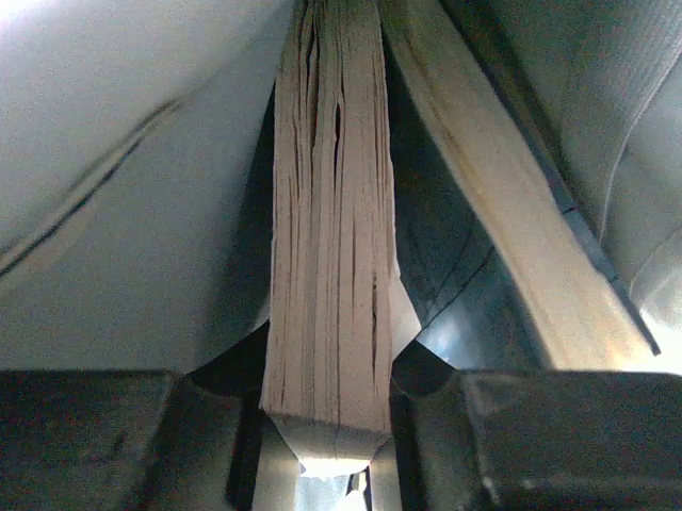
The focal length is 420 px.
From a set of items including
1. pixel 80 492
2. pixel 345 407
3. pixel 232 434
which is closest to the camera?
pixel 80 492

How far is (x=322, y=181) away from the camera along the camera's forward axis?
8.9 centimetres

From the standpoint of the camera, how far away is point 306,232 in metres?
0.09

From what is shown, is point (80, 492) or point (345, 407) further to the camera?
point (345, 407)

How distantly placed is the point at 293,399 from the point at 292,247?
0.03 metres

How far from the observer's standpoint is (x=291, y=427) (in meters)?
0.08

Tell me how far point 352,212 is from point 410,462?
0.05 m

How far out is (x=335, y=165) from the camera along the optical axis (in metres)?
0.09

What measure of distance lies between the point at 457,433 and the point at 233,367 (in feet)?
0.18

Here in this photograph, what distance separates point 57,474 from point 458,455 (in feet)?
0.10

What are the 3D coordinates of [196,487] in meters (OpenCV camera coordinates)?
(-0.014, 0.022, 0.039)

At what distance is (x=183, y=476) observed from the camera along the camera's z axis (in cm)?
3.6

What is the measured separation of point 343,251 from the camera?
0.09 m

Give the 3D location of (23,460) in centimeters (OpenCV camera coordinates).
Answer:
(-2.3, 1.5, 3.0)

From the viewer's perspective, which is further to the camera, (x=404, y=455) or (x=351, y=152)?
(x=351, y=152)

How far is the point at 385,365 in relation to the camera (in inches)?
3.04

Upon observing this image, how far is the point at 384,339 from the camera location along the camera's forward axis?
0.259 ft

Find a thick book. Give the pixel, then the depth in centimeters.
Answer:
(330, 245), 8.6 centimeters
